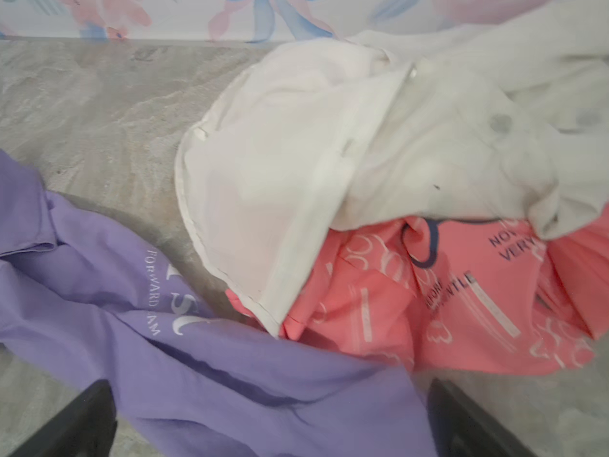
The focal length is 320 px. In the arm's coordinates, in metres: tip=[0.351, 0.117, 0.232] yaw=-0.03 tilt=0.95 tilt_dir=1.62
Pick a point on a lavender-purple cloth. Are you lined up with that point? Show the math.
Lavender-purple cloth: at (282, 421)
Where the gripper would land if it went straight down: (297, 394)
Gap right in the image ≈ -0.012 m
Gap up in the image ≈ -0.016 m
Image right, in the arm's axes = (cos(yaw), sin(yaw)) = (cos(-0.03), sin(-0.03)) = (1.000, -0.030)
Image up, in the arm's axes = (-sin(yaw), cos(yaw)) = (0.030, 1.000)
Move = gap right × image right + gap up × image up = -0.012 × (1.000, -0.030) + (-0.016) × (0.030, 1.000) = (-0.012, -0.016) m
New position = tip + move = (0.351, 0.117) + (-0.012, -0.016) = (0.339, 0.101) m
Length of the move = √((-0.012)² + (-0.016)²) = 0.02000 m
Lined up (within 0.02 m)? 0.02000 ≥ 0.02, so no
